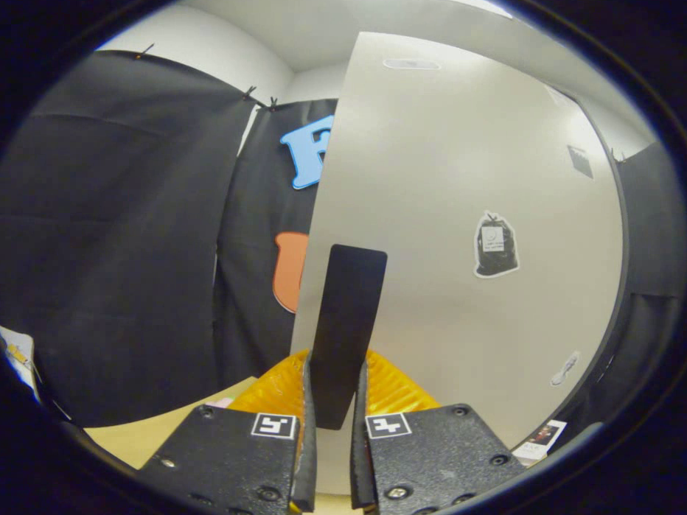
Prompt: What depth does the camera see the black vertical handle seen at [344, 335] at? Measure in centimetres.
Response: 13.3 cm

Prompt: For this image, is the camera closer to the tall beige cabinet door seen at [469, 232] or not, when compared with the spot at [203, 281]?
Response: yes

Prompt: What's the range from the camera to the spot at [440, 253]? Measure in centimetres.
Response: 18.3 cm

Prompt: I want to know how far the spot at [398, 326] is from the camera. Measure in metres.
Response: 0.184 m

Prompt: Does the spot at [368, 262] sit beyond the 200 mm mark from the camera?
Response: no

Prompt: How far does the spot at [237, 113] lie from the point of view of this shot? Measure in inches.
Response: 29.8 in

